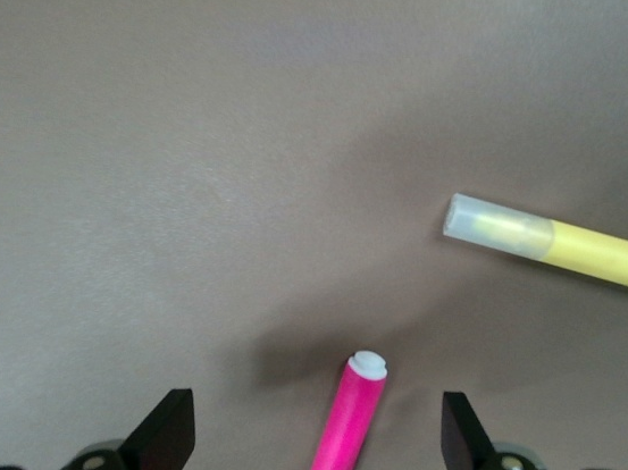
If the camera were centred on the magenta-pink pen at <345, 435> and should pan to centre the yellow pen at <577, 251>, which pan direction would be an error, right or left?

Left.

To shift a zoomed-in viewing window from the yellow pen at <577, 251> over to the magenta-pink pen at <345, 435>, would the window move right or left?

Left.

